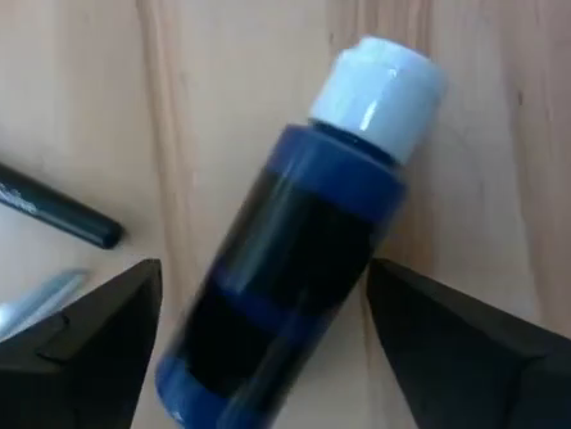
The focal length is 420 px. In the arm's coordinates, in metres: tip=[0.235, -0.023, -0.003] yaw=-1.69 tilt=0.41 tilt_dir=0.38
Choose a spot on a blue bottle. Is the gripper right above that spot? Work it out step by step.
Blue bottle: pixel (323, 198)
Where the gripper would land: (267, 274)
Gap right in the image ≈ 0.014 m
Gap up in the image ≈ 0.020 m
Image right, in the arm's axes = (cos(yaw), sin(yaw)) = (cos(-1.69), sin(-1.69)) = (-0.119, -0.993)
Image up, in the arm's axes = (-sin(yaw), cos(yaw)) = (0.993, -0.119)
Move = gap right × image right + gap up × image up = 0.014 × (-0.119, -0.993) + 0.020 × (0.993, -0.119) = (0.018, -0.016) m
Goal = tip + move = (0.235, -0.023) + (0.018, -0.016) = (0.253, -0.039) m
Distance to move = √(0.018² + (-0.016)²) = 0.024 m
Lined up (within 0.02 m)? 0.024 ≥ 0.02, so no
